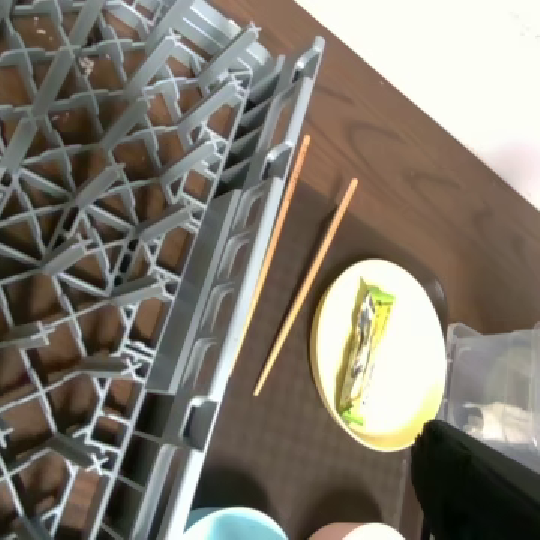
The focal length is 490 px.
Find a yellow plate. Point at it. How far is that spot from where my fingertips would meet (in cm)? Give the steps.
Where the fingertips would meet: pixel (193, 443), depth ≈ 9.5 cm
Yellow plate: pixel (410, 353), depth ≈ 52.0 cm
Forward = object depth - fingertip depth = 52.0 - 9.5 = 42.5 cm
Right of the fingertips ≈ 22.7 cm
Down from the fingertips ≈ 5.4 cm
Distance = sqrt(forward^2 + right^2 + down^2) = sqrt(42.5^2 + 22.7^2 + 5.4^2) = 48.5 cm
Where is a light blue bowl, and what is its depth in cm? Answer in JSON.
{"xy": [213, 518], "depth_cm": 34.3}
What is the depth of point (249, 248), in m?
0.327
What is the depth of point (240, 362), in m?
0.416
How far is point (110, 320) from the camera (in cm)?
36.2
